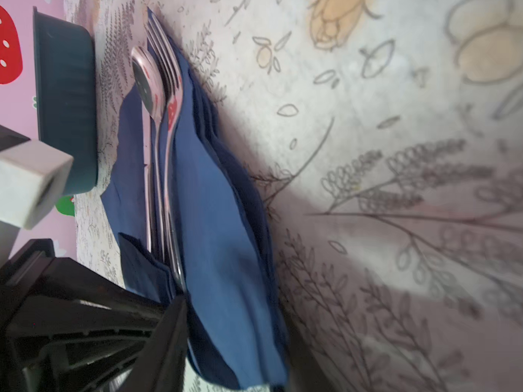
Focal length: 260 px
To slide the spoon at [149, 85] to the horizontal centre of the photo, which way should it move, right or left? right
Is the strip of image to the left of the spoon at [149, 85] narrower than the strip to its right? yes
